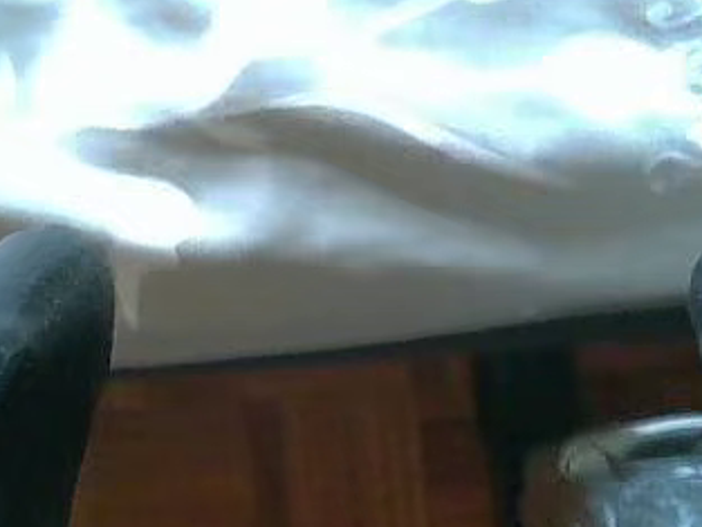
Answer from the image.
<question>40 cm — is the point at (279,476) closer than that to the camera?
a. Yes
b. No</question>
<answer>b. No</answer>
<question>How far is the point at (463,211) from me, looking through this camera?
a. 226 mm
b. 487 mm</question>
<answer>a. 226 mm</answer>
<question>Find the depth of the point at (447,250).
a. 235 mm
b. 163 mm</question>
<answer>a. 235 mm</answer>
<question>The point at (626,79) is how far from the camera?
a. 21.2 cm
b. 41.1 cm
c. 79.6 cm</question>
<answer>a. 21.2 cm</answer>
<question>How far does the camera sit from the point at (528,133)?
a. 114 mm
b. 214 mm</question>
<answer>b. 214 mm</answer>
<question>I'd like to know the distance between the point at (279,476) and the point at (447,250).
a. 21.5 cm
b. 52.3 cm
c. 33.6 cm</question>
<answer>b. 52.3 cm</answer>
